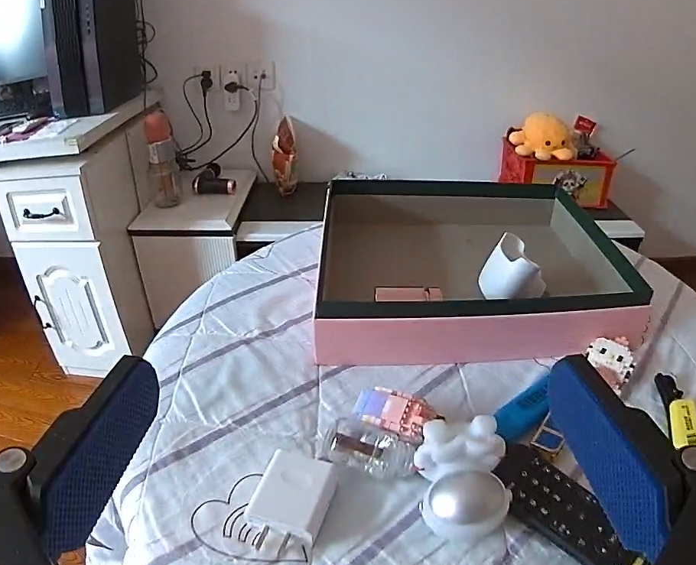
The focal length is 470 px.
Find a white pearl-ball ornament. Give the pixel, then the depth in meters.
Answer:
(463, 492), 0.231 meters

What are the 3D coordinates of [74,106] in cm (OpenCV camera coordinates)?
(-72.3, -43.9, 102.3)

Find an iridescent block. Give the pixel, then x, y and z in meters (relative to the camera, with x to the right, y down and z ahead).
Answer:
(386, 408), at (0.023, 0.076, 0.277)

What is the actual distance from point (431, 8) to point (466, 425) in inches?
52.17

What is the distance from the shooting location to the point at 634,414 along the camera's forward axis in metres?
0.08

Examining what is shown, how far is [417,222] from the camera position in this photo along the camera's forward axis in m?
0.56

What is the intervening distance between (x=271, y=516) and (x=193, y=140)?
54.78 inches

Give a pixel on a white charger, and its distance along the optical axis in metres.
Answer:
[292,504], 0.242 metres

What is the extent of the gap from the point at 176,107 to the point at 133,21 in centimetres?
32.0

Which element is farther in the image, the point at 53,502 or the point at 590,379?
the point at 590,379

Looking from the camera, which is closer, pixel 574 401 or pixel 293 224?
pixel 574 401

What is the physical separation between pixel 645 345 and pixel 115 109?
4.145 feet

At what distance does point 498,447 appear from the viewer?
0.25 metres

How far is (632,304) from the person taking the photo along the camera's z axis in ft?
1.12

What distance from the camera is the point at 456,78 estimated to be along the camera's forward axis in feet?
4.39

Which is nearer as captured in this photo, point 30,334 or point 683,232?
point 30,334

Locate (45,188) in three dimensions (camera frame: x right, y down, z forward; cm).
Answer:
(-71.0, -19.9, 92.5)

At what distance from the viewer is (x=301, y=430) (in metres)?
0.31

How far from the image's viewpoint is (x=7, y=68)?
1.11 metres

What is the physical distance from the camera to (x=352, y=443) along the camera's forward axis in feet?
0.90

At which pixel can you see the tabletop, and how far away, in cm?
(239,332), 39.4 cm

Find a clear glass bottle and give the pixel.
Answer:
[367,450]
